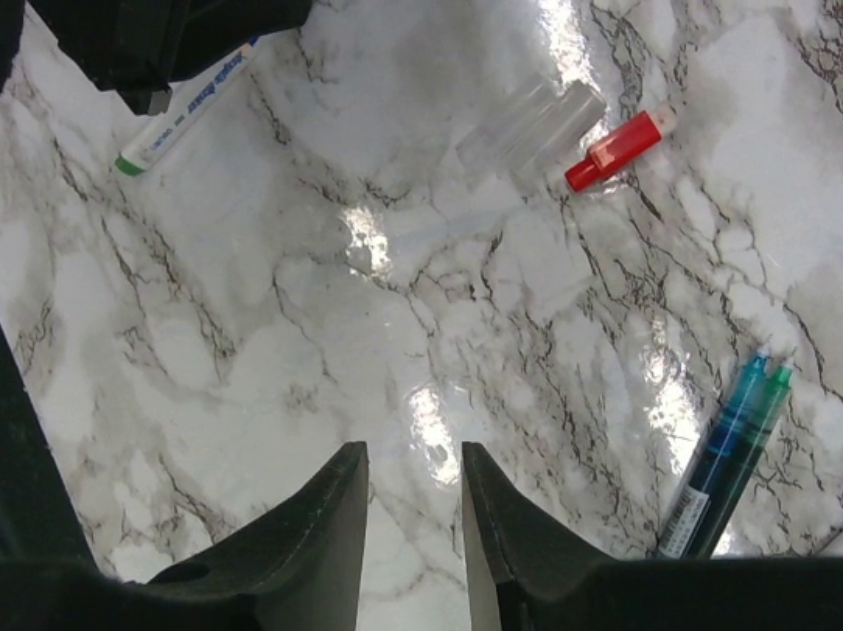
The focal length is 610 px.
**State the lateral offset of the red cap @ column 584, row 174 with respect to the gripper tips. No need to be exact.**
Just about 2 inches to the right.

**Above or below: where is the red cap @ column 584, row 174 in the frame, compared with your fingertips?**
The red cap @ column 584, row 174 appears above the fingertips in the frame.

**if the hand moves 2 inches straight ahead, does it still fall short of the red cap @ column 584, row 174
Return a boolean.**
true

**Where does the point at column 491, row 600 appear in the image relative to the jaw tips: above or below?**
In the image, the point at column 491, row 600 is below the jaw tips.

